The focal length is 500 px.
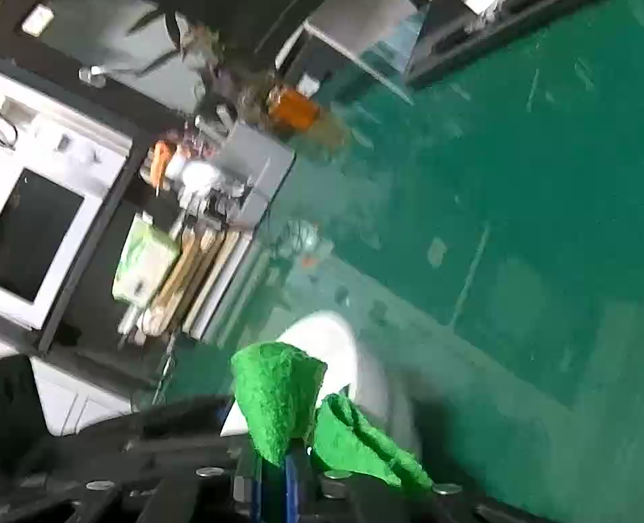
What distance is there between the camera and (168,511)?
0.074 m

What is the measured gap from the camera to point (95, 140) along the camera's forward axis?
1000 millimetres

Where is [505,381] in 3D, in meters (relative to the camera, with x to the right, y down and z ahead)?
(0.069, 0.043, 0.176)

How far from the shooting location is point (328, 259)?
38.2 centimetres

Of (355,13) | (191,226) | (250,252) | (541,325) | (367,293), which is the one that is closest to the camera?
(541,325)

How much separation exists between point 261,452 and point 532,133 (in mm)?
204

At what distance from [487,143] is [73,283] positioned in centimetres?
91.9

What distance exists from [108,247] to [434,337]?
106.9 cm

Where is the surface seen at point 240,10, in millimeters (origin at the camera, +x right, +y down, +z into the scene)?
(-74, -251, 450)

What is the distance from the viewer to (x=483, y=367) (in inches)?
7.43

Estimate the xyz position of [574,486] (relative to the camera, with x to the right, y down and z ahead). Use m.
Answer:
(0.078, 0.064, 0.126)

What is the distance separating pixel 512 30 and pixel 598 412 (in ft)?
0.828

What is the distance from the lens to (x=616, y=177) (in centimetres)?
17.4

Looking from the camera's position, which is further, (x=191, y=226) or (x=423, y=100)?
(x=191, y=226)

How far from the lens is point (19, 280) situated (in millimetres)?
941

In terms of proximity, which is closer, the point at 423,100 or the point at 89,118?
the point at 423,100

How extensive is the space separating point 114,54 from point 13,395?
1.198m

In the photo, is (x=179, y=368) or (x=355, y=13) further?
(x=355, y=13)

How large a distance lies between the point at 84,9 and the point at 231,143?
88.9 centimetres

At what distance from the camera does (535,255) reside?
19.6 cm

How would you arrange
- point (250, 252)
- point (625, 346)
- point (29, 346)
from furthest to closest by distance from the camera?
1. point (29, 346)
2. point (250, 252)
3. point (625, 346)

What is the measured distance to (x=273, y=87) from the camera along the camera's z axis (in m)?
0.736

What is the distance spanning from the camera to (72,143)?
982 mm
